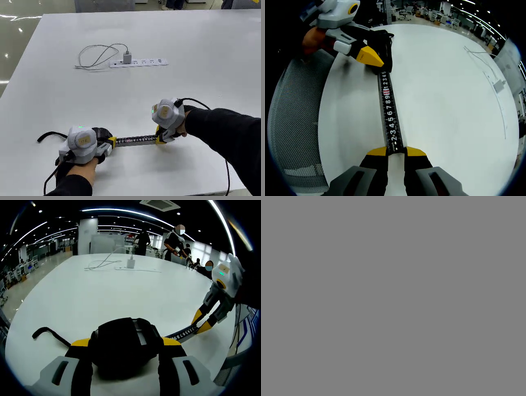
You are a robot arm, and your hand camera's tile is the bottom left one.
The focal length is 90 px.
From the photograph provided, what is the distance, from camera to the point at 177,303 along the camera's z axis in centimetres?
26.9

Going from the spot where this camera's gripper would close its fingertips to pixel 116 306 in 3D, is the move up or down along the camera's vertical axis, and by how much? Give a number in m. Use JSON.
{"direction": "up", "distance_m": 0.040}

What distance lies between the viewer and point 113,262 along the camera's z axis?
0.573 m

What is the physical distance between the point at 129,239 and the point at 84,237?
2852 millimetres

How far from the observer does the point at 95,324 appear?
0.168 meters

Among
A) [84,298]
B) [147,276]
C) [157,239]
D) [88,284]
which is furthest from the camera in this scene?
[157,239]

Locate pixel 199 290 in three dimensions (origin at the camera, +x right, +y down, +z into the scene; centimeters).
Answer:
(47.3, -5.7, 42.5)

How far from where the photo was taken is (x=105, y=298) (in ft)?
0.799

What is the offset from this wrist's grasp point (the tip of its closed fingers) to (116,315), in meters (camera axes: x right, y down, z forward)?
(-0.033, -0.021, 0.084)

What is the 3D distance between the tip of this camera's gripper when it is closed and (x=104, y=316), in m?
0.098

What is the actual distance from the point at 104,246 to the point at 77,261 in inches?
20.50

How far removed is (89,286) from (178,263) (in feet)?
4.964

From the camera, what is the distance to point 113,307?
0.218 m

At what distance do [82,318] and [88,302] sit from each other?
5.6cm

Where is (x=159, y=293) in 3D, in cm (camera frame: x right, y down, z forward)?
(11.3, -2.3, 30.6)

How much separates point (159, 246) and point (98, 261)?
638.0cm

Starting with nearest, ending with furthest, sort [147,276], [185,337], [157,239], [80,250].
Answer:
[185,337], [147,276], [80,250], [157,239]

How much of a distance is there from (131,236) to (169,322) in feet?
21.253

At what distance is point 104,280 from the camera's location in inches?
12.98

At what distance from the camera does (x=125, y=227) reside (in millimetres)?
4627

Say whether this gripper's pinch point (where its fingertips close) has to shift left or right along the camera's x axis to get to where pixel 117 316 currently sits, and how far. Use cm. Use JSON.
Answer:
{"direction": "left", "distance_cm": 2.9}

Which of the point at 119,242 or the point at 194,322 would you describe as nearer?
the point at 194,322

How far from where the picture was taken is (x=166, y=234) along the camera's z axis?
15.060 feet

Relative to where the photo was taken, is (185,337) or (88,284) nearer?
(185,337)

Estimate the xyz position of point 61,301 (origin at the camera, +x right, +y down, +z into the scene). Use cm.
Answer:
(-20.2, 0.5, 20.4)

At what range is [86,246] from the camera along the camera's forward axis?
370.3 centimetres

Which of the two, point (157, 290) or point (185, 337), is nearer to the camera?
point (185, 337)
